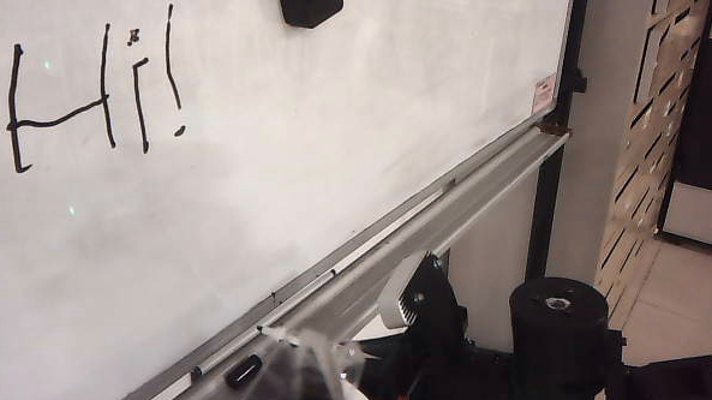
To get my fingers lined up with the whiteboard at pixel column 103, row 258, which way and how far do I move sideways?
[a] 159 mm right
[b] 159 mm left
Answer: b
how much further does the gripper need to advance to be level with the whiteboard at pixel column 103, row 258
[a] 443 mm
[b] 226 mm
Answer: b
